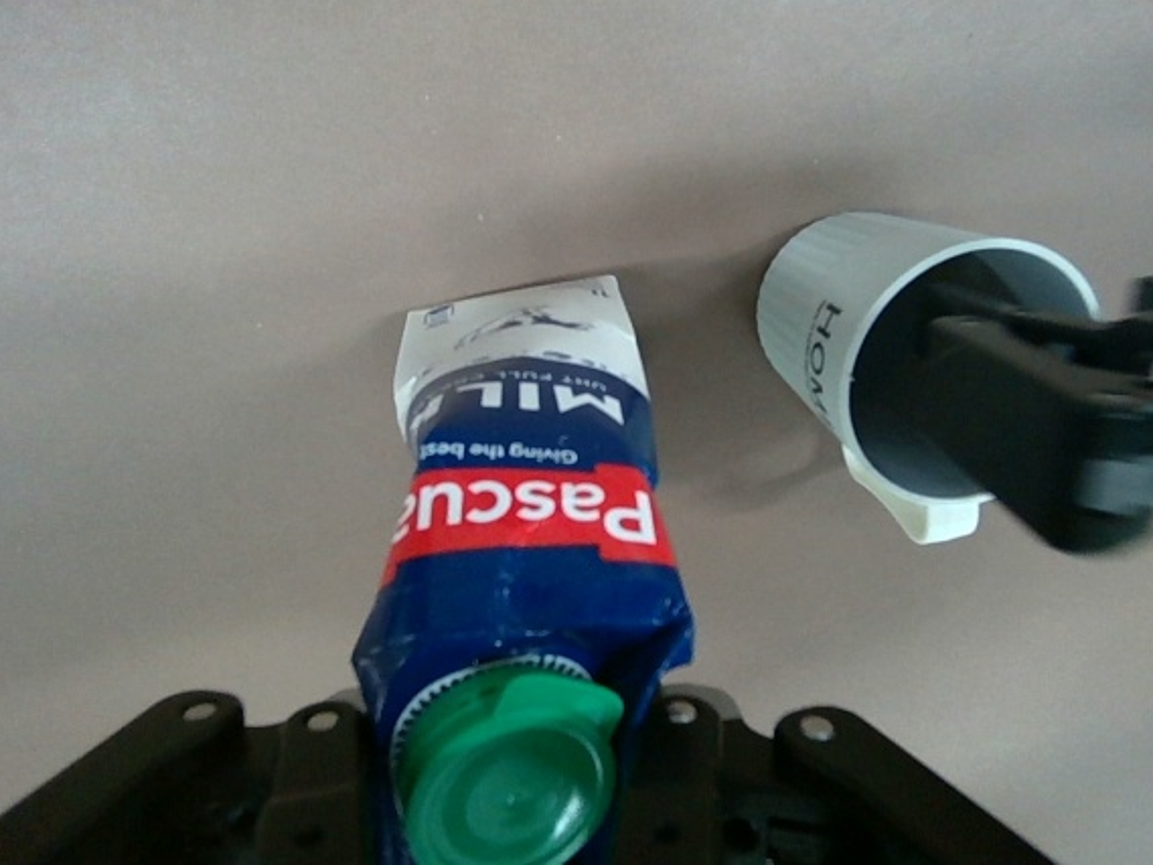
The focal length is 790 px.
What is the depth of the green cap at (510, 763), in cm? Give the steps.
Real span ≈ 3.0 cm
Edge pixels: (394, 763), (615, 763)
Span in the image = 615 - 394 = 221 px
Depth = focal length * real span / span in the image = 790 * 3.0 / 221 = 10.7 cm
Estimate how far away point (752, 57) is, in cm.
28.6
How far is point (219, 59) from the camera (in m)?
0.27
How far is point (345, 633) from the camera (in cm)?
34.1
